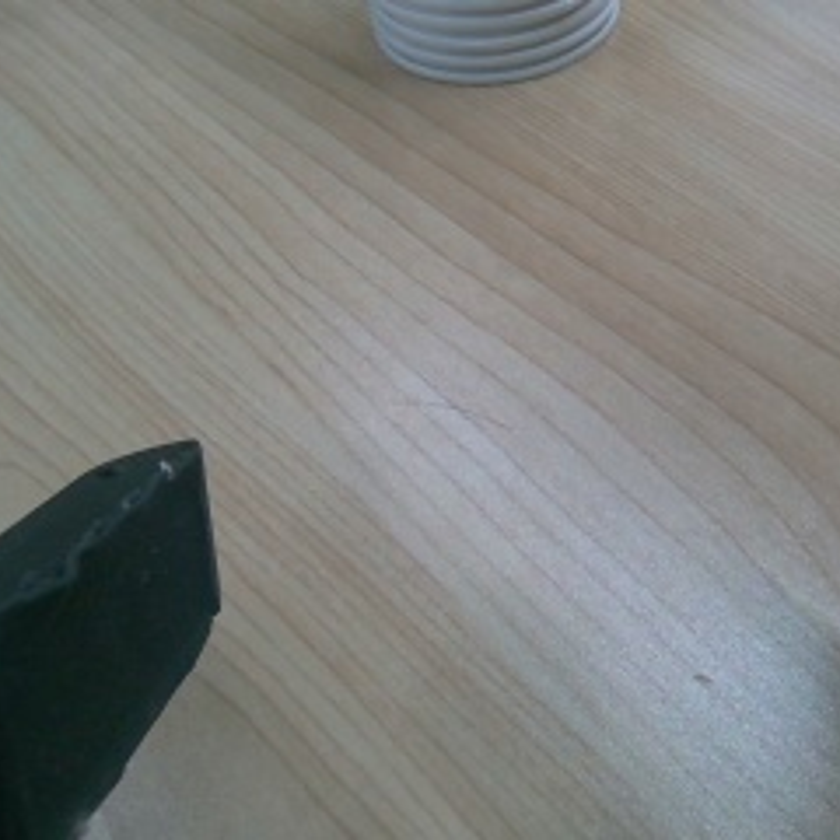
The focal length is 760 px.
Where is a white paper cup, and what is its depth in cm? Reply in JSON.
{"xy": [463, 43], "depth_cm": 19.7}
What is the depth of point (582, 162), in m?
0.186
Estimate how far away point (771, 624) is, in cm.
12.0
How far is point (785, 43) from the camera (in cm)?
20.7
